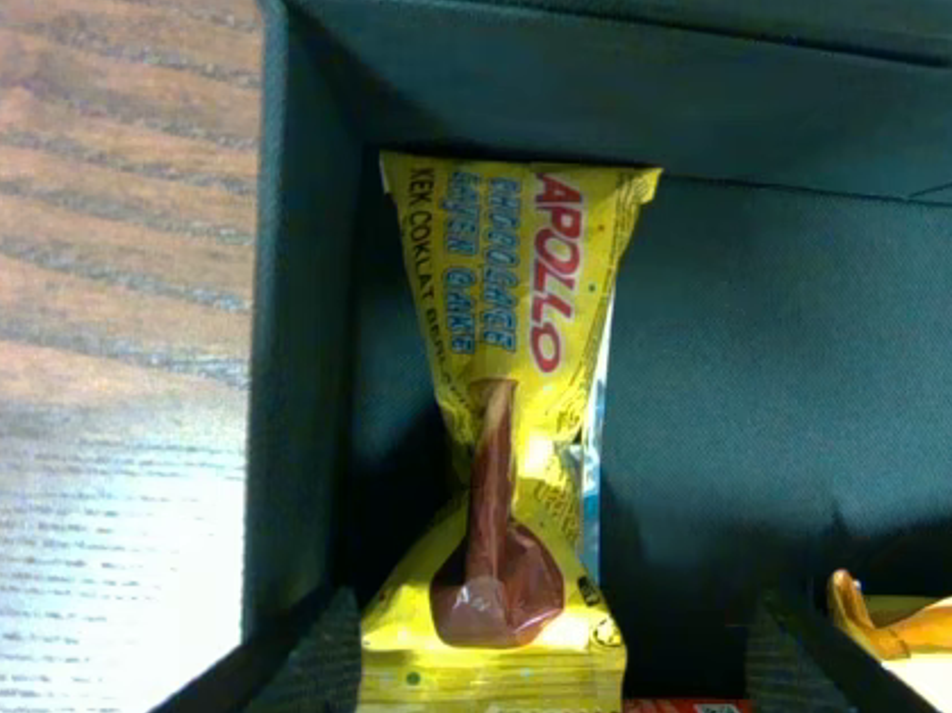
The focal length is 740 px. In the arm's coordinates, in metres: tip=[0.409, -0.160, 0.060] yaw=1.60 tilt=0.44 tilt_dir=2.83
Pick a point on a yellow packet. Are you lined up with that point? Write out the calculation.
Yellow packet: at (489, 634)
Going straight down, the gripper lands at: (516, 556)
Error right in the picture ≈ -0.004 m
Error up in the picture ≈ -0.013 m
Picture right, in the arm's axes = (cos(yaw), sin(yaw)) = (cos(1.60), sin(1.60)) = (-0.029, 1.000)
Picture up, in the arm's axes = (-sin(yaw), cos(yaw)) = (-1.000, -0.029)
Move = error right × picture right + error up × picture up = -0.004 × (-0.029, 1.000) + (-0.013) × (-1.000, -0.029) = (0.013, -0.004) m
Goal = tip + move = (0.409, -0.160) + (0.013, -0.004) = (0.422, -0.164) m
Distance to move = √(0.013² + (-0.004)²) = 0.014 m
Lined up (within 0.02 m)? 0.014 < 0.02, so yes
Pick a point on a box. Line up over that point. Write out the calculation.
Box: at (939, 364)
Going straight down, the gripper lands at: (516, 556)
Error right in the picture ≈ 0.102 m
Error up in the picture ≈ 0.032 m
Picture right, in the arm's axes = (cos(yaw), sin(yaw)) = (cos(1.60), sin(1.60)) = (-0.029, 1.000)
Picture up, in the arm's axes = (-sin(yaw), cos(yaw)) = (-1.000, -0.029)
Move = error right × picture right + error up × picture up = 0.102 × (-0.029, 1.000) + 0.032 × (-1.000, -0.029) = (-0.035, 0.101) m
Goal = tip + move = (0.409, -0.160) + (-0.035, 0.101) = (0.374, -0.059) m
Distance to move = √((-0.035)² + 0.101²) = 0.107 m
Lined up before the move (within 0.02 m)? 0.107 ≥ 0.02, so no
